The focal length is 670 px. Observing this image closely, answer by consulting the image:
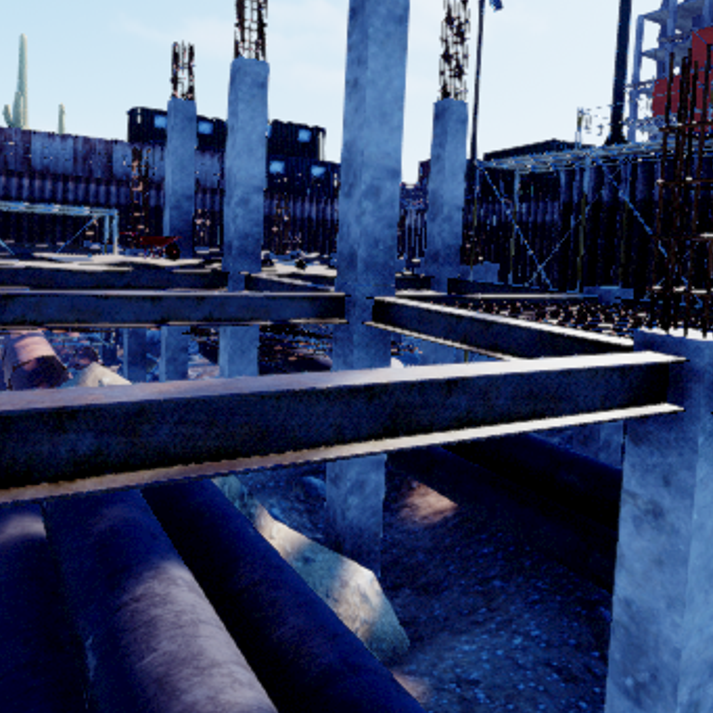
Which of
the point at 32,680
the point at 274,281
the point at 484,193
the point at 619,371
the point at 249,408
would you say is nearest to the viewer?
the point at 249,408

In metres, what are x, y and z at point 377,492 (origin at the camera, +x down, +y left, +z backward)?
(1.84, -0.31, -9.56)

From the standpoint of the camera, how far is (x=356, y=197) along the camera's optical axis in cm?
873

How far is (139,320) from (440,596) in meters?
6.18

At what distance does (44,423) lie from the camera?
112 inches

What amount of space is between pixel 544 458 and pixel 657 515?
4.35m

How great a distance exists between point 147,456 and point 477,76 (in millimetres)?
34975

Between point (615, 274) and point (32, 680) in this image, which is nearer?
point (32, 680)

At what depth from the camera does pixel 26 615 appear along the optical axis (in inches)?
240

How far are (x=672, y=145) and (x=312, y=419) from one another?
12547 millimetres

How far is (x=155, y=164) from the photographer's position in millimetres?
37792

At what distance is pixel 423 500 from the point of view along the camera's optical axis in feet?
44.9

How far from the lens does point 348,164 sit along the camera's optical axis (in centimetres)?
888

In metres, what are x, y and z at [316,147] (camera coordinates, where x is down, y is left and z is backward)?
(-14.53, 2.68, -44.95)

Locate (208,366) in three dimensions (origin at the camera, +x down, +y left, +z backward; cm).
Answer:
(26, 550, -2549)

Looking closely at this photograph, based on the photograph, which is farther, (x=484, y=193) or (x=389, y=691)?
(x=484, y=193)

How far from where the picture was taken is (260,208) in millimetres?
13170

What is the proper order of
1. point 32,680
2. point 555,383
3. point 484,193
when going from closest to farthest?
point 555,383, point 32,680, point 484,193

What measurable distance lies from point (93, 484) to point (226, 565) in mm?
3620

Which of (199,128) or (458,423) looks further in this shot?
(199,128)

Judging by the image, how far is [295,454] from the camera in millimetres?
3384

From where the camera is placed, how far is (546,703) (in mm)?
7205

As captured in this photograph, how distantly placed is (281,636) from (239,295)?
420 cm
